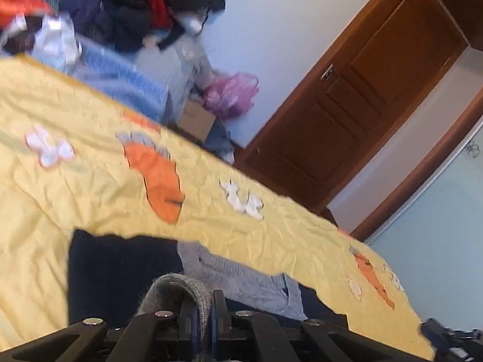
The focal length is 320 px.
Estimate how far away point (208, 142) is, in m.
2.016
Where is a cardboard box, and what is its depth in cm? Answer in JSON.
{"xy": [196, 121], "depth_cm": 184.0}
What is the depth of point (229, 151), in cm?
220.1
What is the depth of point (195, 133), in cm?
186.3
